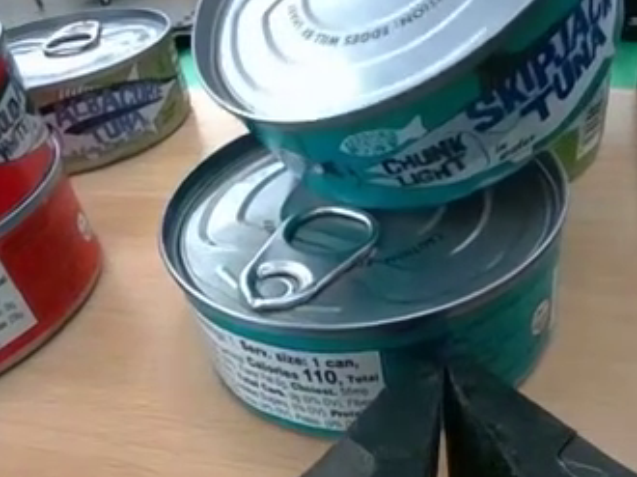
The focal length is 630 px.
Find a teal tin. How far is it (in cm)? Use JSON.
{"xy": [406, 37], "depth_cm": 9.8}
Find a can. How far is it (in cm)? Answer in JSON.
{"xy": [97, 55], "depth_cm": 23.3}
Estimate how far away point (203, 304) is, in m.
0.12
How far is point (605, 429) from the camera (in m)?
0.12
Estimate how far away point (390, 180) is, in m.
0.10
